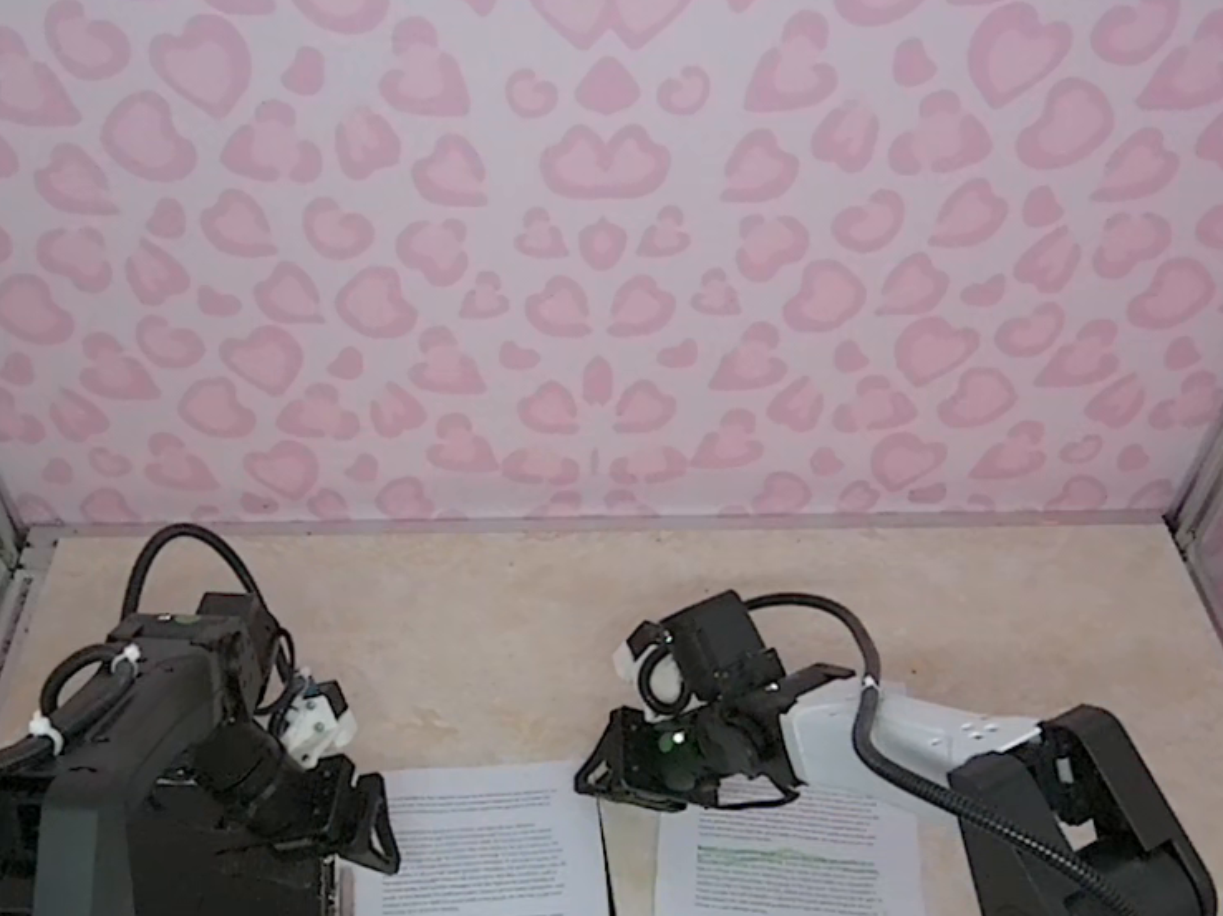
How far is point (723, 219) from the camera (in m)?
1.018
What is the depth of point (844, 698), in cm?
76.5
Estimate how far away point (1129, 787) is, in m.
0.611
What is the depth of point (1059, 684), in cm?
111.3
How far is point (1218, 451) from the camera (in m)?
1.191
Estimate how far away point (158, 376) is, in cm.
112.2
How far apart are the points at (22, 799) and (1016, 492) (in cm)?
102.2
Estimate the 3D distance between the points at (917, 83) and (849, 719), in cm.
51.8
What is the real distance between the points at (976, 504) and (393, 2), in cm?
73.9
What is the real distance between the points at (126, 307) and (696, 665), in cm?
58.8
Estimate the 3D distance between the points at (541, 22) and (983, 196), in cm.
38.5
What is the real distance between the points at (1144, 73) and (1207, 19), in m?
0.050
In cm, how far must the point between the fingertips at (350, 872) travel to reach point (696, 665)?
30.3
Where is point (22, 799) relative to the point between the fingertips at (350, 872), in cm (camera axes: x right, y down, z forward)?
-9.2, -10.5, -37.6
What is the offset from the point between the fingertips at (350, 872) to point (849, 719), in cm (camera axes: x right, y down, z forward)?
32.5, -12.9, -20.0
